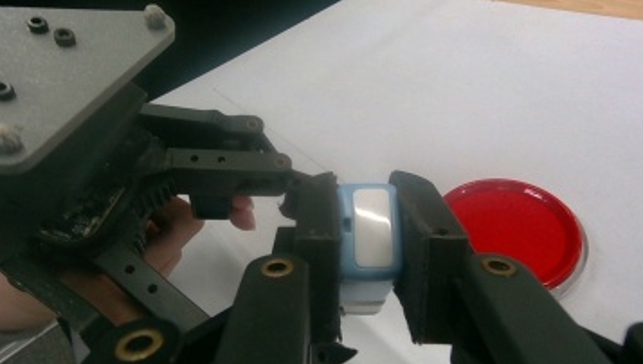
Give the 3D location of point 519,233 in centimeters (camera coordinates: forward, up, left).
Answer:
(20.2, -2.7, -10.4)

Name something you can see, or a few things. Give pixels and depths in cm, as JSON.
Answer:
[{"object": "blue-and-white stamp", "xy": [368, 242], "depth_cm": 8.8}]

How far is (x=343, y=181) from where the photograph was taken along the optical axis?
285 mm

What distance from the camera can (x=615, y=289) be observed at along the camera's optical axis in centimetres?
18.1

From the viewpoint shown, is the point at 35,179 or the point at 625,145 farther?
the point at 625,145

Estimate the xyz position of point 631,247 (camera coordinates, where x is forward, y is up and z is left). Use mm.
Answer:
(193, -33, -156)

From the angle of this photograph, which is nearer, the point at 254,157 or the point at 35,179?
the point at 35,179

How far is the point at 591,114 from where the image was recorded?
0.878ft

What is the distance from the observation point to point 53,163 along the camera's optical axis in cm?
11.1

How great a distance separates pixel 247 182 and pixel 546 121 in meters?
0.229

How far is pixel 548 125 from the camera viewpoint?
10.67 inches

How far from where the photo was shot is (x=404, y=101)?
1.105ft

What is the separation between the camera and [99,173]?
0.417ft

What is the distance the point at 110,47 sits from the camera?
0.326 feet

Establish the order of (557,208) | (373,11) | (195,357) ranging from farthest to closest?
(373,11), (557,208), (195,357)

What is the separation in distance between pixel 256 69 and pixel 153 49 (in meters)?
0.360

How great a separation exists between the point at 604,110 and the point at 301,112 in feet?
0.777

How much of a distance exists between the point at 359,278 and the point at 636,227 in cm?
19.3
